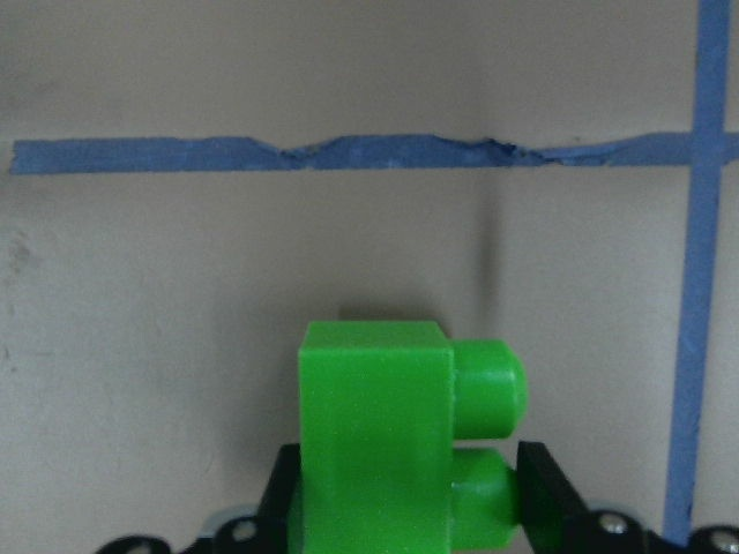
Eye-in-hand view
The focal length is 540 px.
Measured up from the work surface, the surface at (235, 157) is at 0 cm.
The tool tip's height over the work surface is 2 cm.
